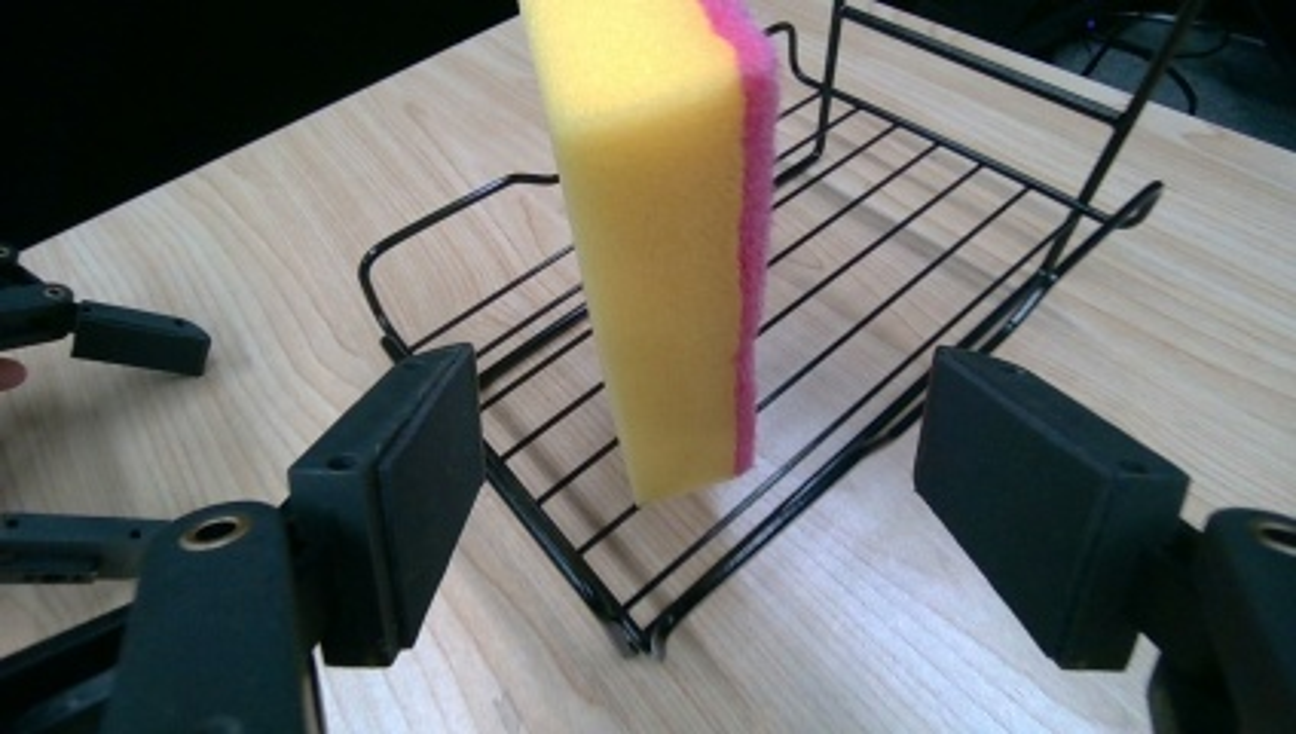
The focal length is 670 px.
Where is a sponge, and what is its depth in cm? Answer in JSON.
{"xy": [655, 68], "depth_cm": 7.8}
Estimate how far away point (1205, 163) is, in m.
0.264
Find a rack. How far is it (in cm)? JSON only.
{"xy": [930, 240], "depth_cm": 25.5}
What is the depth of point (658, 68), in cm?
7.8
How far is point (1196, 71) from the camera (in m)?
1.329
